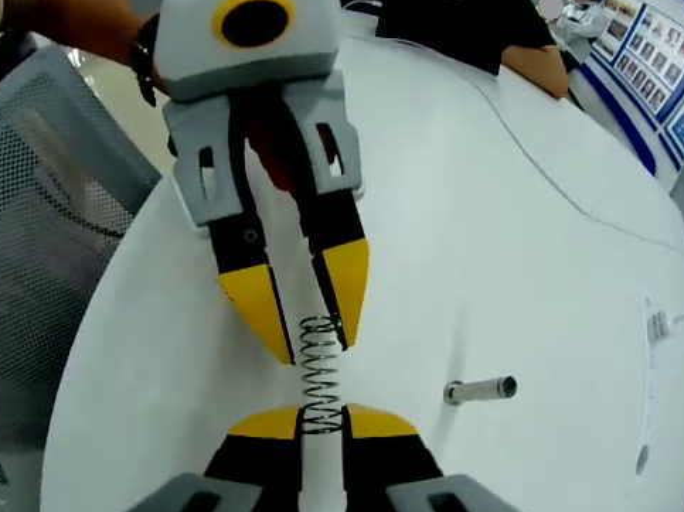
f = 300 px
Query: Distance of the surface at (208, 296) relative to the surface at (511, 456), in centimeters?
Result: 24.1 cm
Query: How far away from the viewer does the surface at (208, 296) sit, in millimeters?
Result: 177 mm
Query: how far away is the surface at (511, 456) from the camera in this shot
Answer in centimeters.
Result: 15.2 cm
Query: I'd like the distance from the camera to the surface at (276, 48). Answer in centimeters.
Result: 8.1 cm
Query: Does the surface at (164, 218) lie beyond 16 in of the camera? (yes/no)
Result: no
